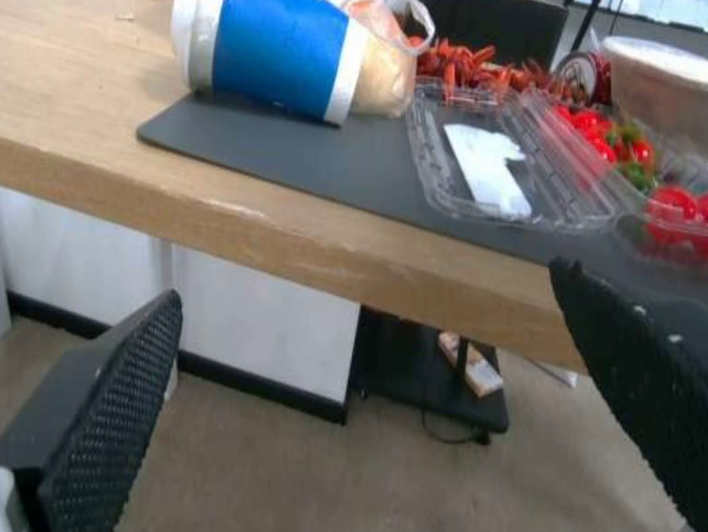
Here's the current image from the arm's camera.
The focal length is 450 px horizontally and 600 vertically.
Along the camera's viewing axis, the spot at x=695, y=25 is 2.241 m out.
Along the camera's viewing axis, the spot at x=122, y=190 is 0.215 m out.
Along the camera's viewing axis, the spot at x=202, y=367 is 1.105 m out.
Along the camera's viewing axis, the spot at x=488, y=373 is 1.230 m out.
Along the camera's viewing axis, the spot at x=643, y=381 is 0.092 m out.
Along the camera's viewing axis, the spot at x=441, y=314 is 0.214 m out.
